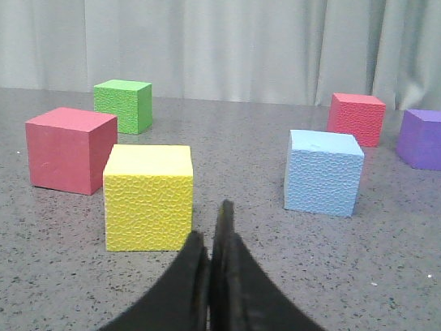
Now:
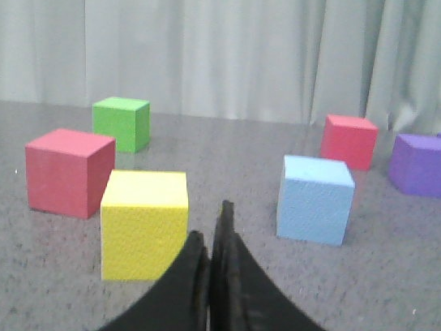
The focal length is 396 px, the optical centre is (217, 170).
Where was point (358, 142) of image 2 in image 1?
[366, 118]
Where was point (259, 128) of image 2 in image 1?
[263, 110]
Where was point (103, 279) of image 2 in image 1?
[108, 250]
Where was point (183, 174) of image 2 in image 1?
[187, 147]
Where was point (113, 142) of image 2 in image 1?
[115, 119]
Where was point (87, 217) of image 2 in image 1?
[91, 193]
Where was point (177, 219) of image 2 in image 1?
[182, 188]
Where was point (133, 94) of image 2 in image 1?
[134, 78]
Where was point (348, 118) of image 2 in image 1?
[354, 95]
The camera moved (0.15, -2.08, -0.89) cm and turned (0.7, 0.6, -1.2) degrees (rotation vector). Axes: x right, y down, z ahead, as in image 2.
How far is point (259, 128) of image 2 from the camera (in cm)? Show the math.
Same point in image 1: (263, 110)
Lens distortion: small
Corrected for the turn = (263, 110) rotated by (-0.7, -0.6, 1.2) degrees = (260, 116)
Disparity in y = 116 - 128 = -12 px
Pixels from centre = 116 - 170 = -54 px
Depth = (focal length × move down - pixels from centre × move ahead) / disparity = (396 × (-2.08) - (-54) × (-0.89)) / (-12) = (-823.68 - 48.06) / (-12) = -871.74 / (-12) = 72.6 cm
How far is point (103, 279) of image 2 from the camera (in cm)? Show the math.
Same point in image 1: (108, 250)
Lens distortion: small
Corrected for the turn = (108, 250) rotated by (-0.7, -0.6, 1.2) degrees = (102, 253)
Disparity in y = 253 - 279 = -26 px
Pixels from centre = 253 - 170 = 83 px
Depth = (focal length × move down - pixels from centre × move ahead) / disparity = (396 × (-2.08) - 83 × (-0.89)) / (-26) = (-823.68 - (-73.87)) / (-26) = -749.81 / (-26) = 28.8 cm
